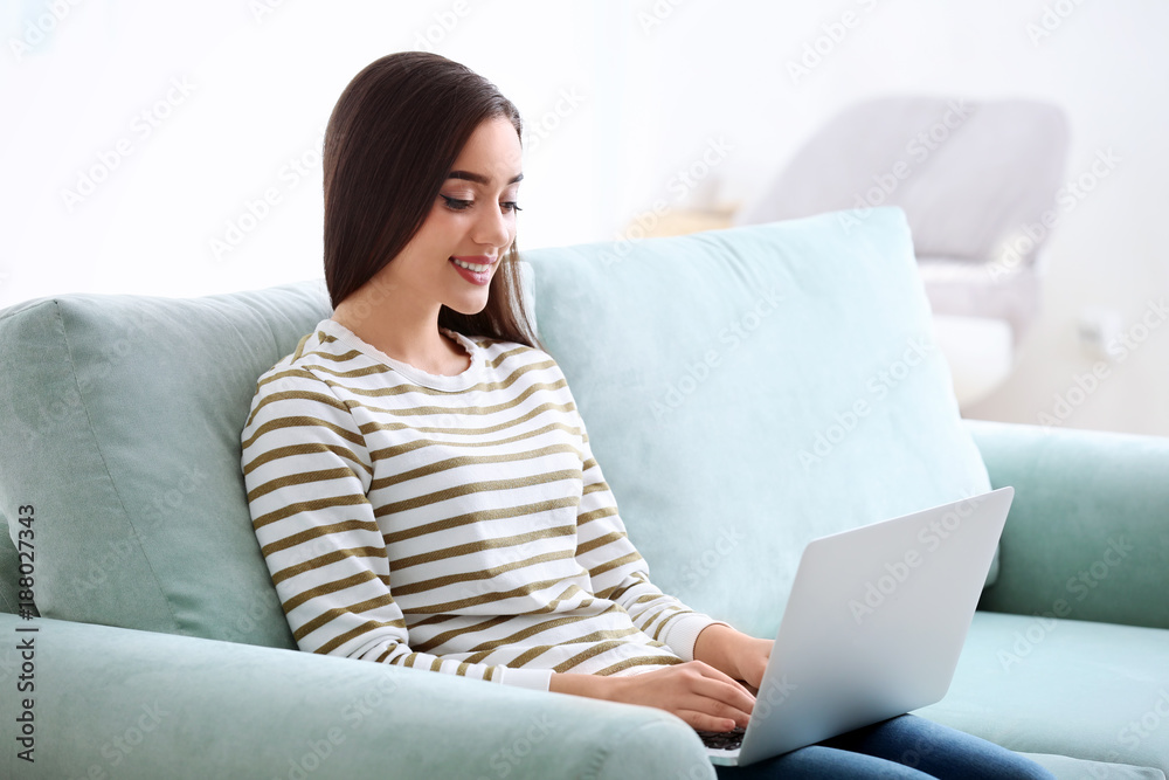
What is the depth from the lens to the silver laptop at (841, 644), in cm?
261.0
